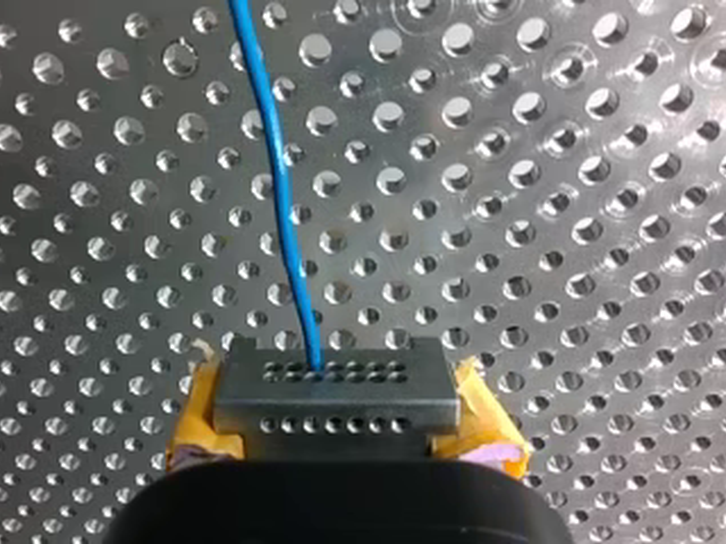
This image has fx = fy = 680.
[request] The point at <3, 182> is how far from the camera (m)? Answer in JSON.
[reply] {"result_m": 0.219}
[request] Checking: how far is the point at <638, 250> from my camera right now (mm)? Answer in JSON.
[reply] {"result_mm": 223}
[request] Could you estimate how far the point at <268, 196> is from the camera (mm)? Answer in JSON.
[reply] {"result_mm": 219}
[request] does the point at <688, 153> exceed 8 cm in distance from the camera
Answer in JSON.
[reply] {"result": true}
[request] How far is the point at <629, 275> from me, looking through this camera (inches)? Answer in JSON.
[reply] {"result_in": 9.0}
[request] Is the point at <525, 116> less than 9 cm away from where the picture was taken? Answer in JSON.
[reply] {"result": false}
